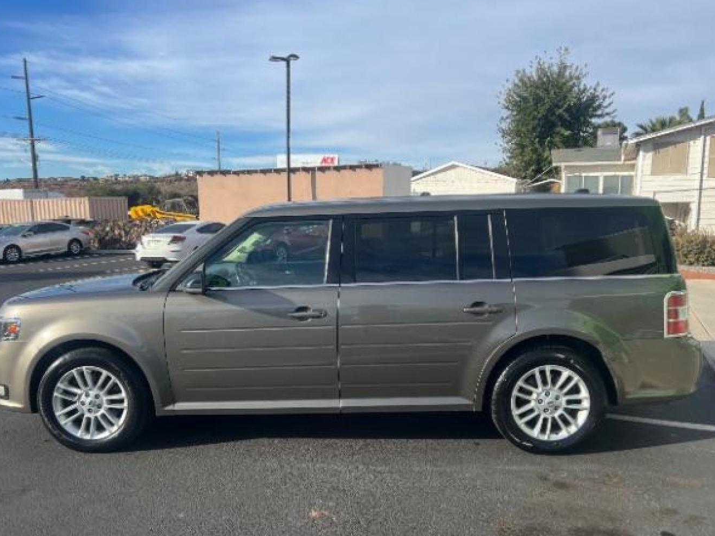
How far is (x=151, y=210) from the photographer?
39670mm

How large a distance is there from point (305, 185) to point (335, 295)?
30099 millimetres

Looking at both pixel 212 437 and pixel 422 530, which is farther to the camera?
pixel 212 437

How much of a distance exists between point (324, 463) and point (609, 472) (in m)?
1.89

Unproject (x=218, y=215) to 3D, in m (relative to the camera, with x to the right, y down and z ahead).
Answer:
(-8.59, -3.22, 36.32)

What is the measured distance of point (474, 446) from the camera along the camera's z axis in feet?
14.1

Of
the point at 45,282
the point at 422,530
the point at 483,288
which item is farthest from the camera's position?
the point at 45,282

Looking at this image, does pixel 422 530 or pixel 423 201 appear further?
pixel 423 201

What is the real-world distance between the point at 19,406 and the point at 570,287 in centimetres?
400

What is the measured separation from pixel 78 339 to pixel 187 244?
1407 cm

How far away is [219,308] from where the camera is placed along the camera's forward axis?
4053 millimetres

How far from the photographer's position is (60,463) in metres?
4.07

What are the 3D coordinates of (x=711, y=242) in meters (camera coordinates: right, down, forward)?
(8.62, -0.61, 14.45)

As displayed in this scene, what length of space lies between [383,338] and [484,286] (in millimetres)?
788

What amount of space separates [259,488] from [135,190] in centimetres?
7843

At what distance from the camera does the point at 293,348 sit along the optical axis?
4.04 meters

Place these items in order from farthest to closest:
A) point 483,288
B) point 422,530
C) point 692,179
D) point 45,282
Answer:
point 692,179 > point 45,282 > point 483,288 > point 422,530

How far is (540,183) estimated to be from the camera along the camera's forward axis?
33.1 metres

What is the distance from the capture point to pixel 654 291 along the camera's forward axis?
160 inches

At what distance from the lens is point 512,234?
419 cm

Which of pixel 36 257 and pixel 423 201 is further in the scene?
pixel 36 257

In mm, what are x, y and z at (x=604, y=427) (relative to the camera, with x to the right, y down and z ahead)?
(1936, 1251, 4631)

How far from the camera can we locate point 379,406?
13.6ft
